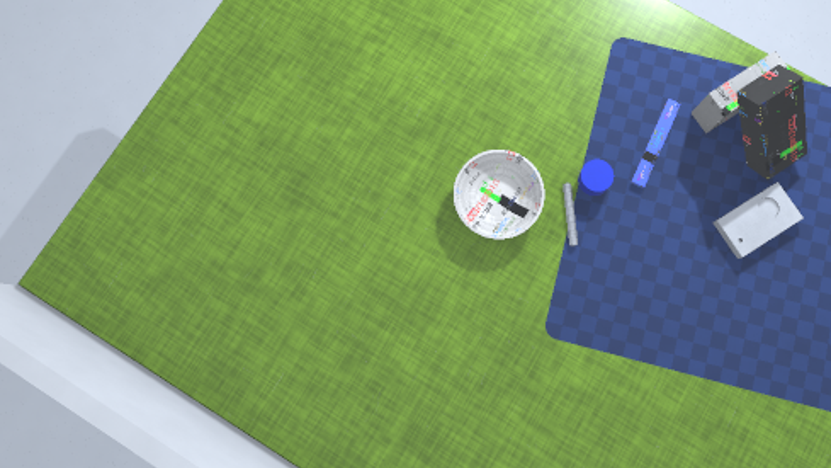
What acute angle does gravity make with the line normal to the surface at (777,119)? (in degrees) 51°
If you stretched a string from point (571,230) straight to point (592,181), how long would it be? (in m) 0.062 m
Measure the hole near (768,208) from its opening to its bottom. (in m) 0.003 m
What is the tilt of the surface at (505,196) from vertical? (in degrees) 90°
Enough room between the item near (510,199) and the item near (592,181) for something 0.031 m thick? yes
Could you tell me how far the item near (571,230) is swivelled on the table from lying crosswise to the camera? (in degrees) 86°
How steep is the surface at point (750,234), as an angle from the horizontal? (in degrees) 1°
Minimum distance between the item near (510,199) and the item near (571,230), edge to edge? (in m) 0.031 m
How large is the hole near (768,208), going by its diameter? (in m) 0.025 m
